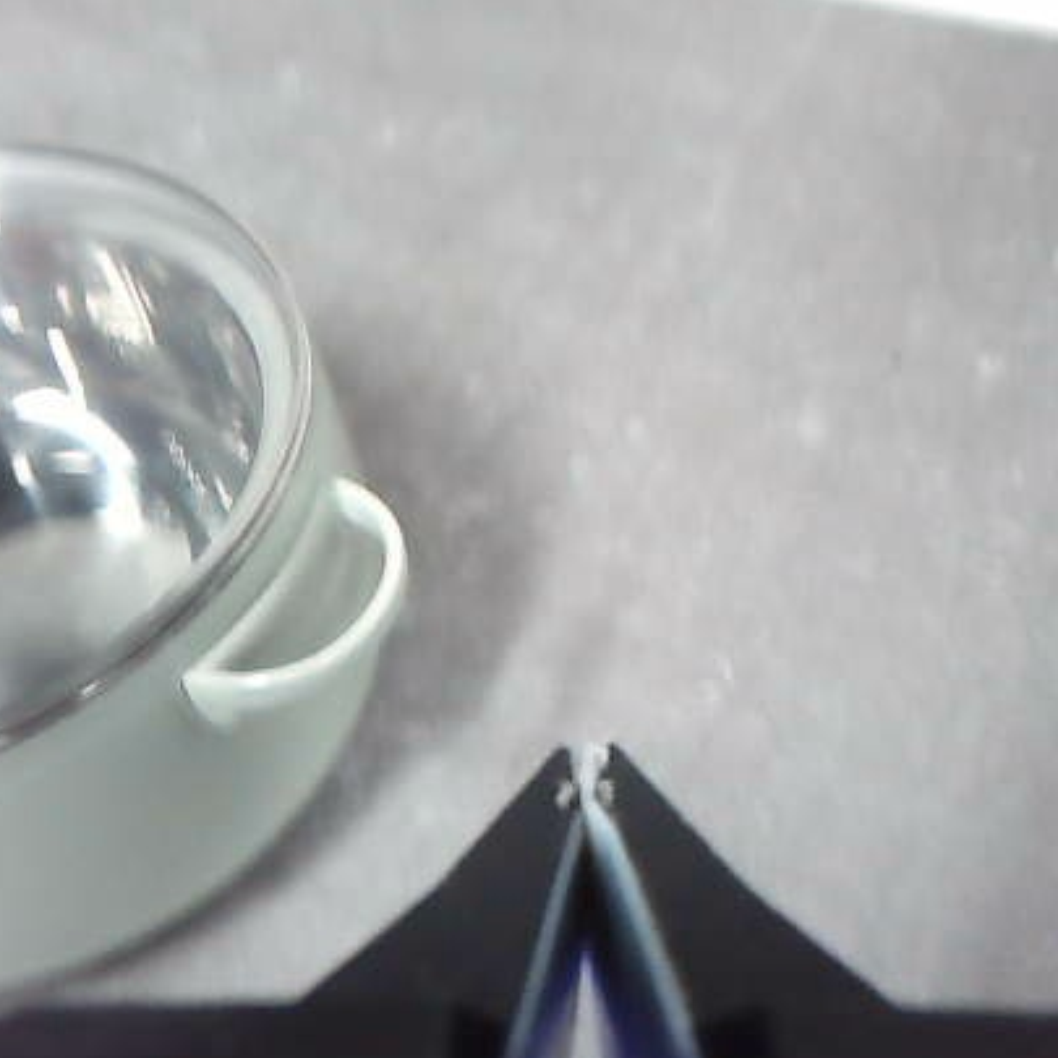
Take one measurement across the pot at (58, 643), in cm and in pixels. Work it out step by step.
Real size ~ 24.7 cm
Edge pixels: (67, 155), (67, 965)
Size in pixels = 965 - 155 = 810 px
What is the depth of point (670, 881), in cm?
9.7
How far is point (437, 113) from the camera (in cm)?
64.4
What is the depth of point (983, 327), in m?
0.53
